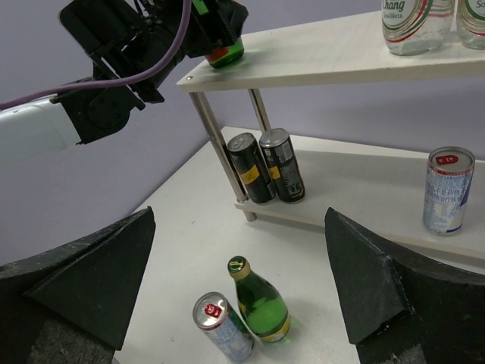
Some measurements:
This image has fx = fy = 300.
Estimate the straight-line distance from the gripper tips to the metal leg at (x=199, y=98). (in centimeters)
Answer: 38.3 cm
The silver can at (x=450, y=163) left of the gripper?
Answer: No
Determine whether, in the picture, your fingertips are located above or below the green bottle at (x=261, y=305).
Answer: Above
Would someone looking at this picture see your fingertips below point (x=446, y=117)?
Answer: Yes
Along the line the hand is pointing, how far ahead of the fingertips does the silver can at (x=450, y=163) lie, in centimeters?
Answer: 18.2 cm
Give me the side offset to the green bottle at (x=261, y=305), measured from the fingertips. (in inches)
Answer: 0.9 in right
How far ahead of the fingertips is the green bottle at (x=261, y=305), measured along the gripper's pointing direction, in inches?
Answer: 2.0 in
